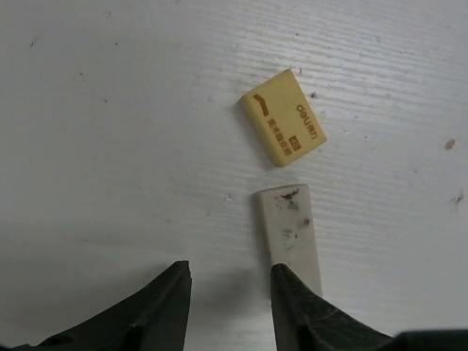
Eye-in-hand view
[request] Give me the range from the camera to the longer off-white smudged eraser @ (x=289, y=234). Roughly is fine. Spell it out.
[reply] Fifteen centimetres
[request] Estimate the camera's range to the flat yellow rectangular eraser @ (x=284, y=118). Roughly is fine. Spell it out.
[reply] Fourteen centimetres
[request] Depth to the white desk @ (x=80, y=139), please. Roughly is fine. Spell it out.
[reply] Fourteen centimetres
